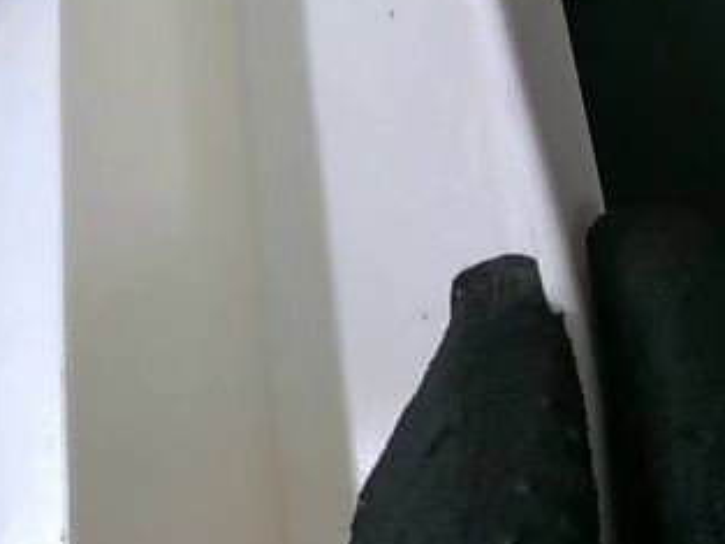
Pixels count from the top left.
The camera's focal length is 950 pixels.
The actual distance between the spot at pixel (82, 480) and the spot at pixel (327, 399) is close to 37 millimetres.
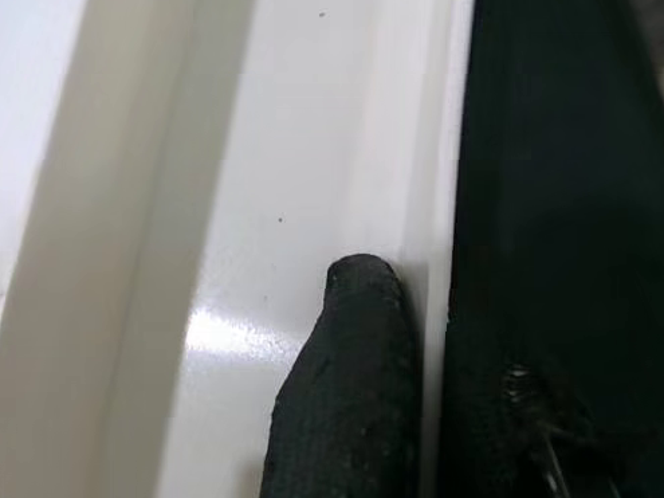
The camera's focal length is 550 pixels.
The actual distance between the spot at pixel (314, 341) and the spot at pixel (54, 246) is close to 52 millimetres.
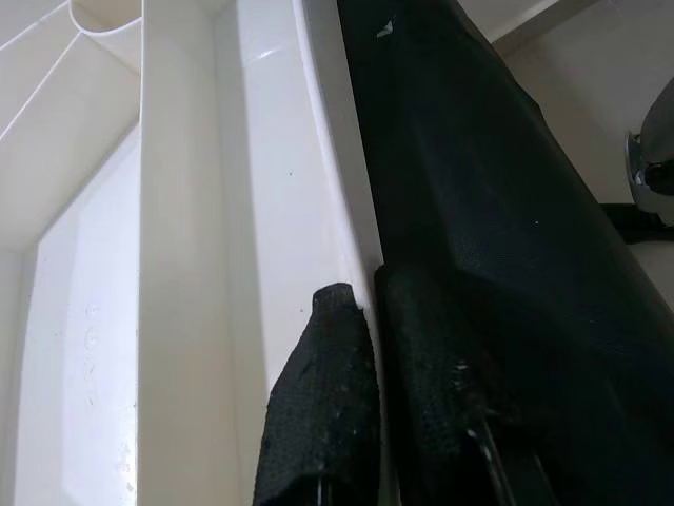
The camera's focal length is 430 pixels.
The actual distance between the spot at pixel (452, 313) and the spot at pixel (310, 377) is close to 30 millimetres.
